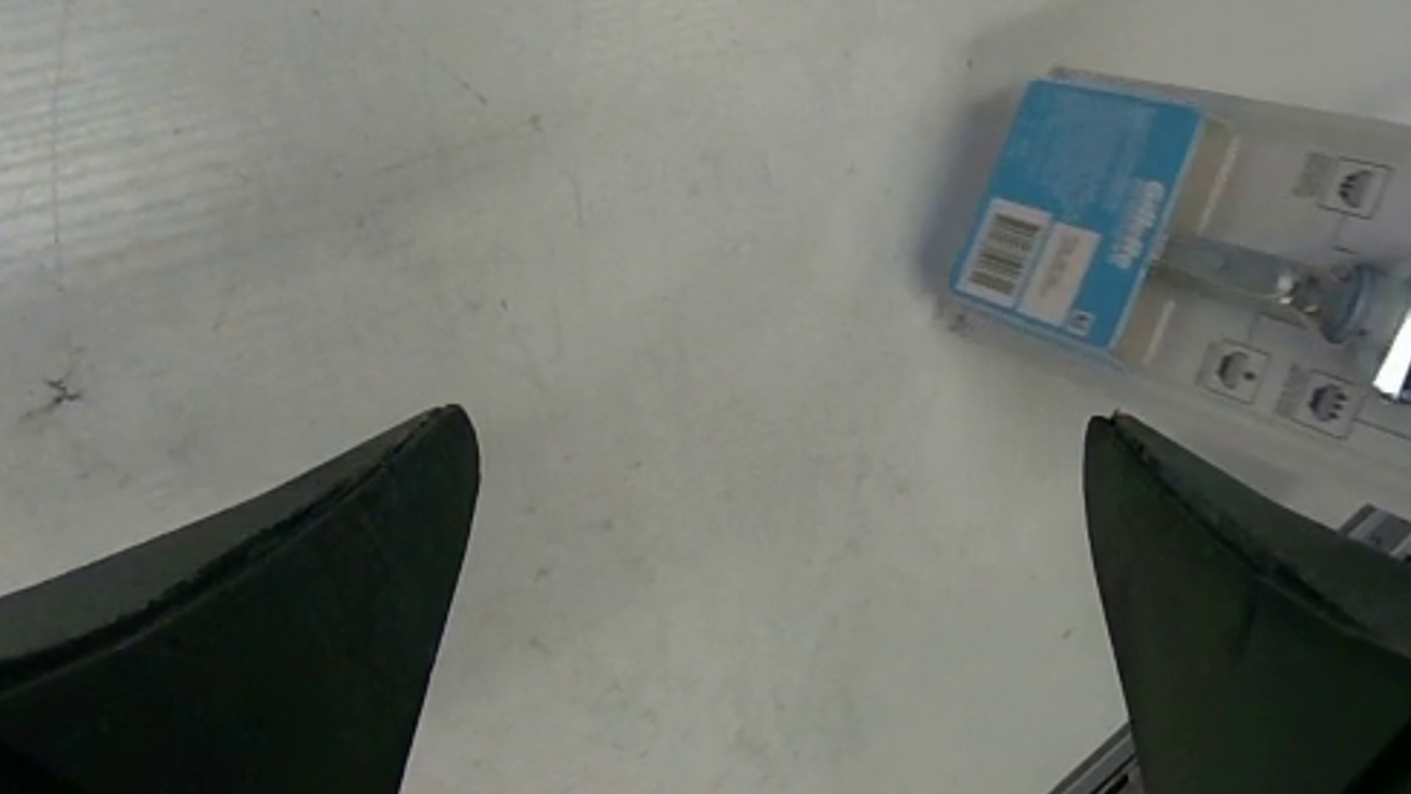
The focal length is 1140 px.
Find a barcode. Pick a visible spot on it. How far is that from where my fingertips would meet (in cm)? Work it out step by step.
Where the fingertips would meet: at (784, 432), depth ≈ 14.9 cm
Barcode: at (1011, 232), depth ≈ 37.2 cm
Ahead = object depth - fingertip depth = 37.2 - 14.9 = 22.3 cm
Right of the fingertips ≈ 6.7 cm
Down from the fingertips ≈ -4.0 cm
Total distance = sqrt(ahead^2 + right^2 + down^2) = sqrt(22.3^2 + 6.7^2 + (-4.0)^2) = 23.6 cm
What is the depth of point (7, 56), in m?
0.25
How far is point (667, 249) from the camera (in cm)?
35.5
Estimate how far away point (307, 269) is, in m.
0.29
